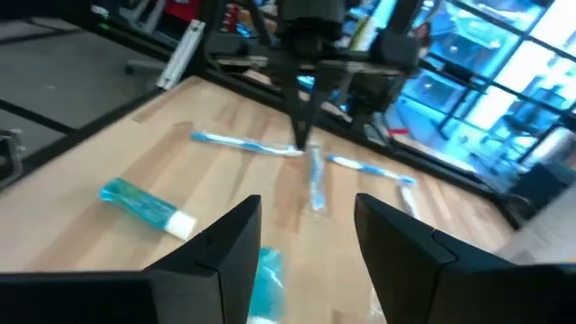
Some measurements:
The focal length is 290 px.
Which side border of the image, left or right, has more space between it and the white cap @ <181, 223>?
Right.

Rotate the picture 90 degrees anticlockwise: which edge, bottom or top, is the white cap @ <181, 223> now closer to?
Bottom.

